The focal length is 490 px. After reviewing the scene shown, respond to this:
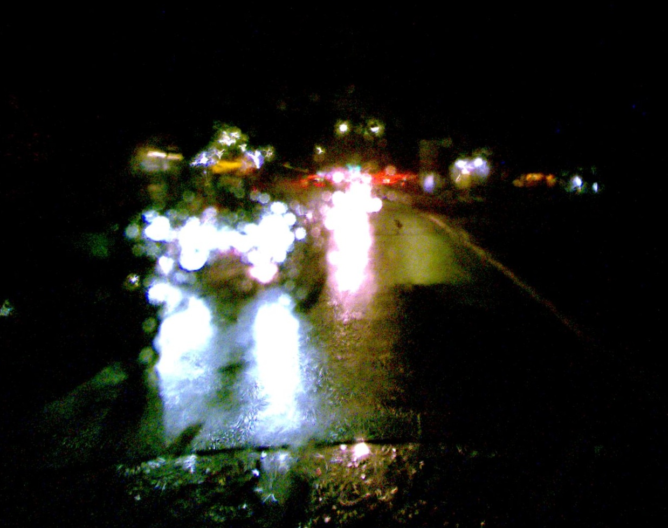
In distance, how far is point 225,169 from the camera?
64.5 ft

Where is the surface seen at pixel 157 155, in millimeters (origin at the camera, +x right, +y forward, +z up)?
(-7767, 23076, 4925)

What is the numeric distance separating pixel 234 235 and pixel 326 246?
546 centimetres

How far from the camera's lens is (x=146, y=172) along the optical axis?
76.9 ft

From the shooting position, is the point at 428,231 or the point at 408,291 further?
the point at 428,231

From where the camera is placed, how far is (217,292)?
30.3ft

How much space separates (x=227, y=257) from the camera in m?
9.21

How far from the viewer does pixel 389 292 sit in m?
8.14

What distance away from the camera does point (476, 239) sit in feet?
43.7

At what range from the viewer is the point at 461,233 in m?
14.8

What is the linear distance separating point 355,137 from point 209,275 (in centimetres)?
7162

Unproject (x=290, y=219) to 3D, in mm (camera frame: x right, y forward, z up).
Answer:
(-865, 10353, 922)

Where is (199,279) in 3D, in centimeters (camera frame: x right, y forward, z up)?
(-242, 975, -24)

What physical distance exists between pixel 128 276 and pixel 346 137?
76700 mm

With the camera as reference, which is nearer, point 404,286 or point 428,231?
point 404,286

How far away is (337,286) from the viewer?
8.83 metres

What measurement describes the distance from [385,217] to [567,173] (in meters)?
43.5

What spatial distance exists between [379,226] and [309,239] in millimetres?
8062

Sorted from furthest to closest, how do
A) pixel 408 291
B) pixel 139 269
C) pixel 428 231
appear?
pixel 428 231
pixel 408 291
pixel 139 269

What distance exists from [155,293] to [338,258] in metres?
7.25

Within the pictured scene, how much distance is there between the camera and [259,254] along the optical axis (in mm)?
9312

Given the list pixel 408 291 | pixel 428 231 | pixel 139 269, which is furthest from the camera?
pixel 428 231

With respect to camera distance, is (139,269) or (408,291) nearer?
(139,269)
